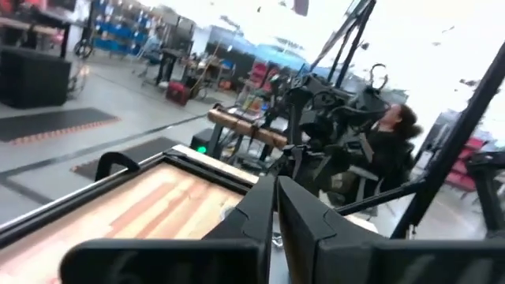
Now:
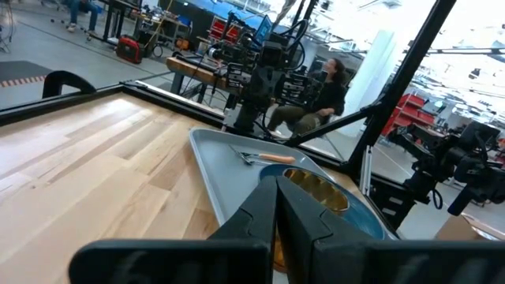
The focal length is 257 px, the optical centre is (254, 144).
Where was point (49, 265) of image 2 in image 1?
out of view
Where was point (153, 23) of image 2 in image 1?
[199, 68]
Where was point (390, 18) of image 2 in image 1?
[435, 56]
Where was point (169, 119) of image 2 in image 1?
[204, 192]
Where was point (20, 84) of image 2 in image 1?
[85, 129]
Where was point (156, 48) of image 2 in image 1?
[201, 90]
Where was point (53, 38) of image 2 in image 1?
[115, 85]
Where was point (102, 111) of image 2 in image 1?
[143, 189]
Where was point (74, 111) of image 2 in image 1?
[120, 192]
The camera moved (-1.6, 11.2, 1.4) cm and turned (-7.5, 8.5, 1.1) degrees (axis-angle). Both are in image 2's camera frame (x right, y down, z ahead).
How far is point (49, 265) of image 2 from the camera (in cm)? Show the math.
In image 1: out of view, so can't triangulate
Estimated depth ≈ 23.7 cm
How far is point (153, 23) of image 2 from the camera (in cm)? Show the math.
In image 1: (199, 68)
Lens distortion: small
With the camera's turn undone = (199, 68) rotated by (7.5, -8.5, -1.1) degrees = (152, 27)
Parallax in y = 27 - 23 = 4 px, too small to triangulate
Estimated depth ≈ 479.4 cm
